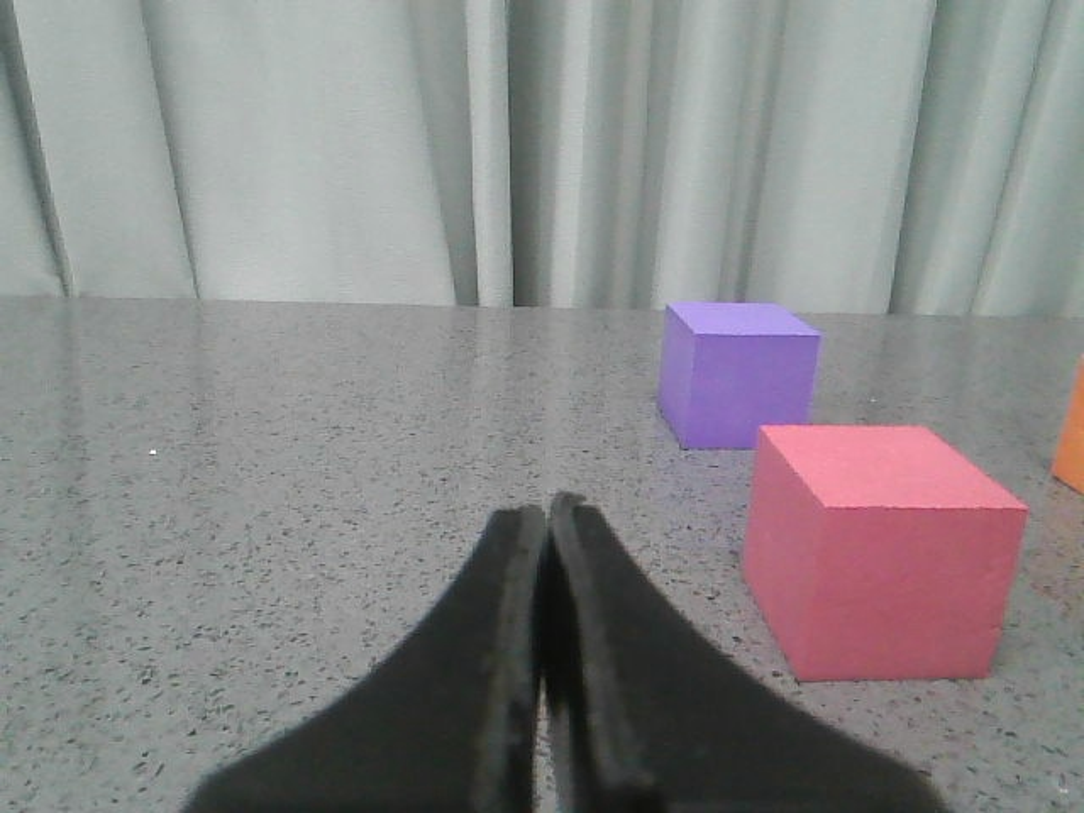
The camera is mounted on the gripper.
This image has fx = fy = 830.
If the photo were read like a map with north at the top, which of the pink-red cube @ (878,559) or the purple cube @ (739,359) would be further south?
the pink-red cube

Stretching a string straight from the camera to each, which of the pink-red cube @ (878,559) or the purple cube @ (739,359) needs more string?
the purple cube

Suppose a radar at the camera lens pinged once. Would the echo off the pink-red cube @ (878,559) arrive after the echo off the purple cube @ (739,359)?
no

